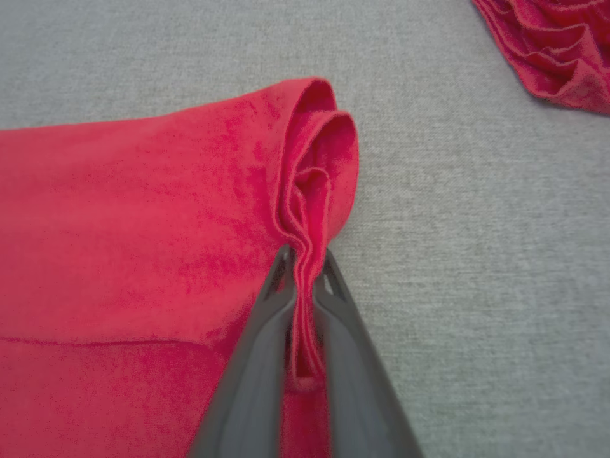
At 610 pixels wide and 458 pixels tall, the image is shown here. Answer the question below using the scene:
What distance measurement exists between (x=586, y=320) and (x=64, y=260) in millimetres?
183

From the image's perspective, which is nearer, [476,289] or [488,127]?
[476,289]

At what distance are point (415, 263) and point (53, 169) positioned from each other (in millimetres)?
150

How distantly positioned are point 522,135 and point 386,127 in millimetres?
59

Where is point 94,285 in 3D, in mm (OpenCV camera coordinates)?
(-74, 20, 107)

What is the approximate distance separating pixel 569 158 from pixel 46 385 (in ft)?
0.699

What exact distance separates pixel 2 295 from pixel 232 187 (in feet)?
0.295

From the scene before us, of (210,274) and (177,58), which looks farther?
(177,58)

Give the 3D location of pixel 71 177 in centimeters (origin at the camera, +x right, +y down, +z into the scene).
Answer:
(-9.6, -2.1, 12.4)

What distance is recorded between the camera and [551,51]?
0.142m

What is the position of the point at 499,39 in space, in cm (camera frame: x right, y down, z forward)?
(10.2, -9.9, 16.4)

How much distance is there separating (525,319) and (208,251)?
11.0cm

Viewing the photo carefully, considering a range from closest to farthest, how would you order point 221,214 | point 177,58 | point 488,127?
point 221,214, point 488,127, point 177,58

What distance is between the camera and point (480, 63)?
0.523 ft

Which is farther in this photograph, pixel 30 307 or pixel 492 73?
pixel 492 73

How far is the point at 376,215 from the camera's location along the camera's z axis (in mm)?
121

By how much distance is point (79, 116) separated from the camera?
0.145 meters

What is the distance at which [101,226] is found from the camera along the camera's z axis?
0.376 ft

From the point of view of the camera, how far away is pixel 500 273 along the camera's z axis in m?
0.112

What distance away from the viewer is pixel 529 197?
0.409 ft

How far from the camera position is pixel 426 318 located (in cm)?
10.6

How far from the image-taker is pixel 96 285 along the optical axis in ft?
0.350

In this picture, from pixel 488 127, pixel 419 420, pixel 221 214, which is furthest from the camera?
pixel 488 127
